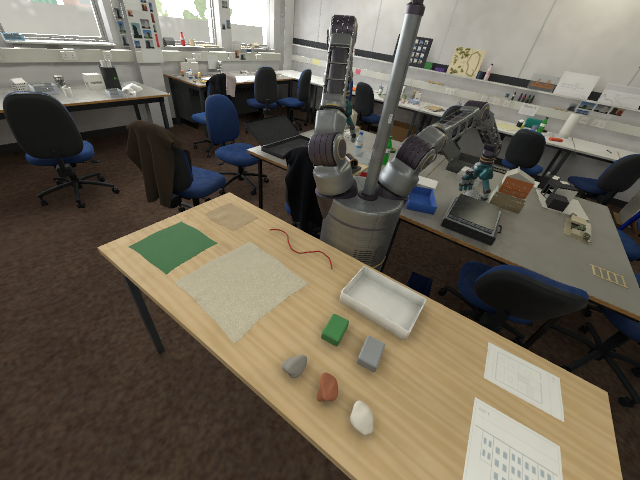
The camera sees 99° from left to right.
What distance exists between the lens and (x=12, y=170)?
290.5 centimetres

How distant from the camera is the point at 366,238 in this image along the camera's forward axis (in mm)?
1190

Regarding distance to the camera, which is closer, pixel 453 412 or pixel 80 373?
pixel 453 412

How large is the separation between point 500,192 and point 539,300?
3.254 ft

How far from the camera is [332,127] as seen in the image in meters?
1.057

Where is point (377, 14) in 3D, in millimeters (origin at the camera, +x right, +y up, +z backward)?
(972, 3811, -4656)

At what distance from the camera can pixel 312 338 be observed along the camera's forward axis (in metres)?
0.871

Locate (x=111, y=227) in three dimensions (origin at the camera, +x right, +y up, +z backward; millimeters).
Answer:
(-1800, 108, -2379)

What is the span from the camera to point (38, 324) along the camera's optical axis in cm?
162.8

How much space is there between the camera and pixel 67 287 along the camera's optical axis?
1.852 m

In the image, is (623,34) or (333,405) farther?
(623,34)

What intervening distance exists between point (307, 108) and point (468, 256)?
13.866ft

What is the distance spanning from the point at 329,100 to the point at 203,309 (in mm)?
886

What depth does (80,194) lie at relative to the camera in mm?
2708

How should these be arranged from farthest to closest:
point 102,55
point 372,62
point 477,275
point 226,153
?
point 372,62
point 102,55
point 226,153
point 477,275

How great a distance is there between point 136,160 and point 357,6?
490.5 centimetres

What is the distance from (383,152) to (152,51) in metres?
4.318

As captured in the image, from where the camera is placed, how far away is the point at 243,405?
4.652 ft

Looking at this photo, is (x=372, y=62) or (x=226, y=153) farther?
(x=372, y=62)

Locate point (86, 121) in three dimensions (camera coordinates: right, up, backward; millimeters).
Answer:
(-3086, 1566, -3641)

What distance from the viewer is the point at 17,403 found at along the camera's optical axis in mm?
1313

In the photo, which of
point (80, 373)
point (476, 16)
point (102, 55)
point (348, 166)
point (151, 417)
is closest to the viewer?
point (348, 166)

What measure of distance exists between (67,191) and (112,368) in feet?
7.189
